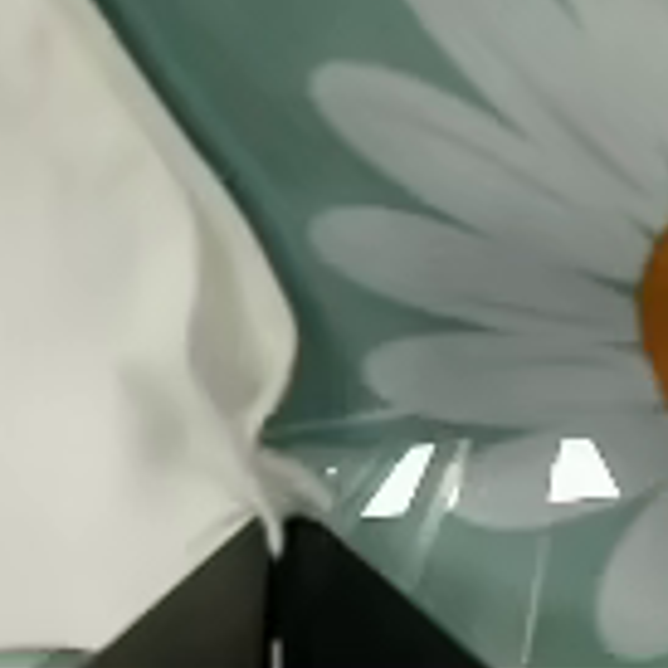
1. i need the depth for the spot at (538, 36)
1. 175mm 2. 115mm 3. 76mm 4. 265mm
2. 115mm
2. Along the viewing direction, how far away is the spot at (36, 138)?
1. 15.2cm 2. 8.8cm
1. 15.2cm
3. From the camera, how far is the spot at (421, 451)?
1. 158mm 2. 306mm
1. 158mm
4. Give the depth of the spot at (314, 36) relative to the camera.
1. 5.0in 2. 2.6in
1. 5.0in
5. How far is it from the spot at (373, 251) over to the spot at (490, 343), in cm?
1.9cm
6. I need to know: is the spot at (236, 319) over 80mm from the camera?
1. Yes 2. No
1. Yes
